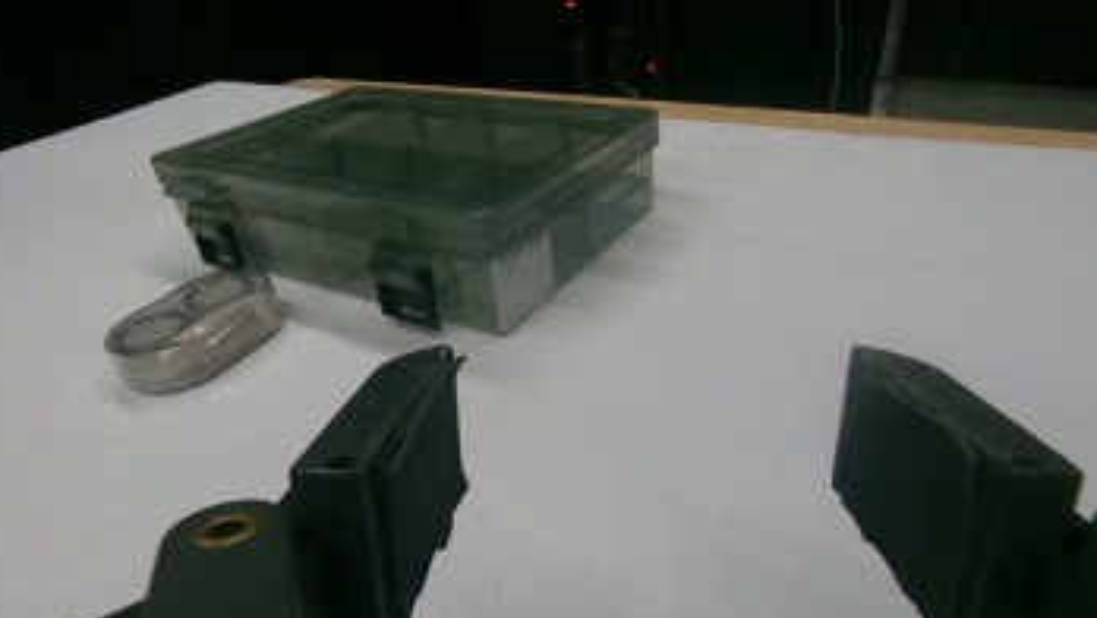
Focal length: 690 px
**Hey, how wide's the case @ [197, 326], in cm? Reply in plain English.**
To fit around the case @ [197, 326], the fingers should spread 5.9 cm.

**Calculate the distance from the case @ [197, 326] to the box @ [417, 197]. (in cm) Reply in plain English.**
The direct distance between the case @ [197, 326] and the box @ [417, 197] works out to 9.3 cm.

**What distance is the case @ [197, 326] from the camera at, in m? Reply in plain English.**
The z-distance from the camera to the case @ [197, 326] is 0.247 m.

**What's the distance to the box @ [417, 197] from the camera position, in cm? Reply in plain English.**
Relative to the camera, the box @ [417, 197] sits at a depth of 24.1 cm.

